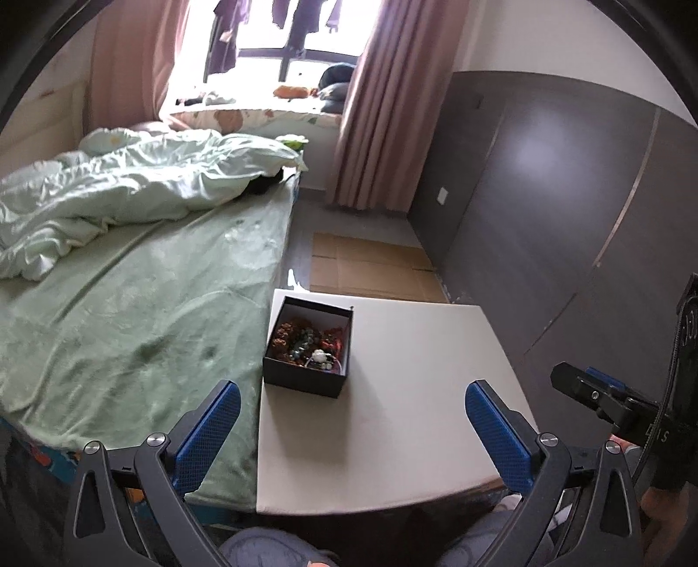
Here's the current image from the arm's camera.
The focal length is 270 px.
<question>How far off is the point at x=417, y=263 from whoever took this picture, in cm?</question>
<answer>Approximately 148.0 centimetres.</answer>
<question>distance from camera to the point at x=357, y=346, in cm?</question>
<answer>Estimated at 41.9 centimetres.</answer>
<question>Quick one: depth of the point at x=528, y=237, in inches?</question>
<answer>30.5 inches, roughly.</answer>
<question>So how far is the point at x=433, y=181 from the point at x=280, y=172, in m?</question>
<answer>About 1.062 metres apart.</answer>
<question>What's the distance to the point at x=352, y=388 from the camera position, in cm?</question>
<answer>The point at x=352, y=388 sits about 36.0 centimetres away.</answer>
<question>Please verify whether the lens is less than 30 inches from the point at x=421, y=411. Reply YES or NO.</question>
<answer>YES</answer>
